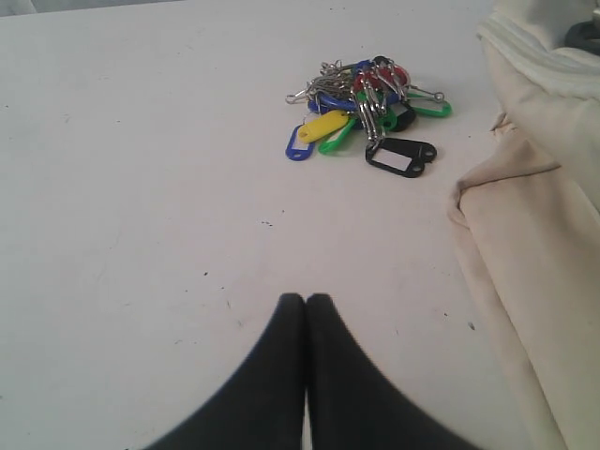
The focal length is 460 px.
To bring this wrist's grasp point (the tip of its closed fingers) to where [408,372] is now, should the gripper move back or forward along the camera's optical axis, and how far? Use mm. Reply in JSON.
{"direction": "forward", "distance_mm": 124}

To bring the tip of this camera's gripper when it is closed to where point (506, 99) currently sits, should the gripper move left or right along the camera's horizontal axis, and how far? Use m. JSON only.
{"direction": "right", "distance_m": 0.084}

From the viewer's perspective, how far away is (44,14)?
26.07 inches

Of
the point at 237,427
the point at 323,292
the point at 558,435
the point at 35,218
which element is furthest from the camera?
the point at 35,218

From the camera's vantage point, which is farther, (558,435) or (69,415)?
(69,415)

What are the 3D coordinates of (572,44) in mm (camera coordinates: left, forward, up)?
(-111, 188, 65)

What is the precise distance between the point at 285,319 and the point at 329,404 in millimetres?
31

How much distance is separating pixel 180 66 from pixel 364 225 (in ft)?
1.027

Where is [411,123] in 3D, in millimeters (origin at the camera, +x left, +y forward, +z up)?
(-97, 396, 70)

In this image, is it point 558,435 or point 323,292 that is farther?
point 323,292

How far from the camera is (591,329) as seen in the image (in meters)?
0.222

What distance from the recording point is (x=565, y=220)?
0.266 meters

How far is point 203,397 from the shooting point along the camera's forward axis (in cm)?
24.4

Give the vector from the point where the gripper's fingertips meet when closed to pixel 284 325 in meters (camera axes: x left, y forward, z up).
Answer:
(0.005, -0.023, 0.006)

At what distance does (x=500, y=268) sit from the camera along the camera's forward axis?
264 mm

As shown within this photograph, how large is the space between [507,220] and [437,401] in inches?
4.54

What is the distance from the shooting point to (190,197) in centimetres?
35.5

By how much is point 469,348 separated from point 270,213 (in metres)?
0.158

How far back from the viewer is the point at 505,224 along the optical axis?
27.9 centimetres

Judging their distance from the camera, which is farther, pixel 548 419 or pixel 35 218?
pixel 35 218

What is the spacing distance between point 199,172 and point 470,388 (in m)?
0.249

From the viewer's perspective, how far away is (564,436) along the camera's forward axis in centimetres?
20.2

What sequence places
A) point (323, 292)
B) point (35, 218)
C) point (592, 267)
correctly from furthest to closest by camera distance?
point (35, 218)
point (323, 292)
point (592, 267)

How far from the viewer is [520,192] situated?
0.950ft

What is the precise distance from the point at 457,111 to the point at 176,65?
306mm

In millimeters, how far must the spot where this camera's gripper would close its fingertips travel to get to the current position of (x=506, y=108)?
133

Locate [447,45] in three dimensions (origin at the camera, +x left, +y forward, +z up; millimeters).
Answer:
(-160, 498, 171)
